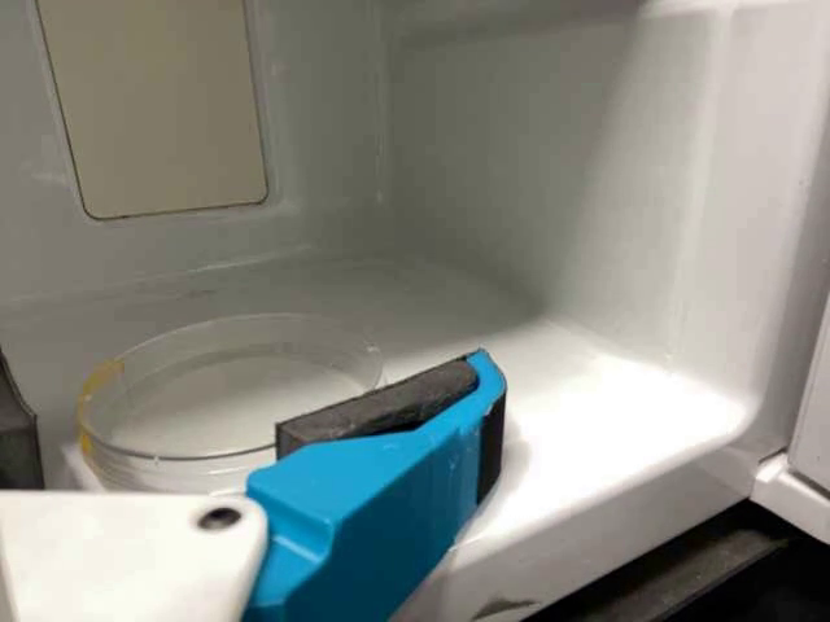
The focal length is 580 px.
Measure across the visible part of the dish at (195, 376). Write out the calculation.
Actual size ≈ 9.4 cm
Edge pixels: (80, 432), (381, 372)
Size in pixels = √((381 − 80)² + (432 − 372)²) = 307 px
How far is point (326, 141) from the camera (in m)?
0.34
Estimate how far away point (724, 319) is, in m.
0.18
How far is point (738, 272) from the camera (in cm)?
17.3
